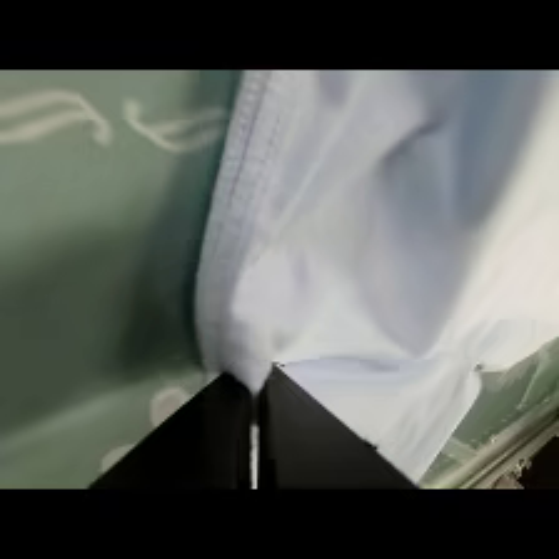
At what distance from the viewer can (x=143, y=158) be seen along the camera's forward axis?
0.375 feet

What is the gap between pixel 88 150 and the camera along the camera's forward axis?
10.6 centimetres

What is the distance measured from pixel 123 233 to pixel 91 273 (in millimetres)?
10

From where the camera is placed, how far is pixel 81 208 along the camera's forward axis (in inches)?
4.40

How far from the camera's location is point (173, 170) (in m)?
0.12

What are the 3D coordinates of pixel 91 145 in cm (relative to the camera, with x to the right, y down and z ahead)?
(-3.0, -2.5, 10.6)

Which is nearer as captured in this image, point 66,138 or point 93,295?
point 66,138

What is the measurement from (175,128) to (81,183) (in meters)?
0.02

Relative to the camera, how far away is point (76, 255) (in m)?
0.12

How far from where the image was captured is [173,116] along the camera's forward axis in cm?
11.4

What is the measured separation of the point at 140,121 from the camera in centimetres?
11.0

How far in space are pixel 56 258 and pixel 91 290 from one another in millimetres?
12

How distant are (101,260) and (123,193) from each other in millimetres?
15

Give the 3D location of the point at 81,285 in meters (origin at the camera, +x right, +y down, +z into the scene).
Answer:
(-0.036, -0.001, 0.122)

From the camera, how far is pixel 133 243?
0.12m

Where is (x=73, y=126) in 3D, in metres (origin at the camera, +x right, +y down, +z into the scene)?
(-0.032, -0.028, 0.102)

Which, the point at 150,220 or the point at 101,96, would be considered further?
the point at 150,220

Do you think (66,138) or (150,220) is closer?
(66,138)

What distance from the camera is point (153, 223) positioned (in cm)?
12.5
